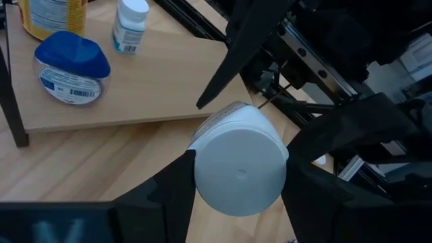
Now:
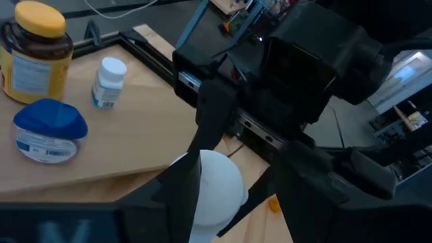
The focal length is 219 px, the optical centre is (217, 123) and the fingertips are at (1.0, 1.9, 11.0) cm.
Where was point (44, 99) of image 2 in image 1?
[63, 31]
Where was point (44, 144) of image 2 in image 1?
[67, 82]
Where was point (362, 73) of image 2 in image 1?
out of view
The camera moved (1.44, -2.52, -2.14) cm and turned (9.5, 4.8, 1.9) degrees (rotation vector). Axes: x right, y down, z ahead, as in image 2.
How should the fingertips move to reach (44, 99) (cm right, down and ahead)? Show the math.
In image 1: (63, 31)
Lens distortion: small
Without the rotation = (63, 31) rotated by (-9.5, -4.8, -1.9) degrees = (41, 72)
Parallax in y = 72 - 99 = -27 px
Pixels from centre = 72 - 123 = -51 px
Depth = (focal length × move down - pixels from centre × move ahead) / parallax = (219 × (-2.52) - (-51) × (-2.14)) / (-27) = (-551.88 - 109.14) / (-27) = -661.02 / (-27) = 24.5 cm
Right of the camera ≈ -19.6 cm
Down from the camera ≈ -2.7 cm
Offset = (right, down, depth) - fingertips = (-19.6, -2.7, 24.5) - (1.0, 1.9, 11.0) = (-20.6, -4.6, 13.5) cm
Between the fingers? no
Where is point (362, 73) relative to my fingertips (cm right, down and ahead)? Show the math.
In image 1: out of view, so can't triangulate
Depth ≈ 11.8 cm
Right of the camera = (x - centre x) × depth / focal length = (362 - 217) × 11.8 / 219 = 7.8 cm
Down from the camera = (y - centre y) × depth / focal length = (73 - 123) × 11.8 / 219 = -2.7 cm
Offset = (right, down, depth) - fingertips = (7.8, -2.7, 11.8) - (1.0, 1.9, 11.0) = (6.8, -4.6, 0.8) cm
Between the fingers? no
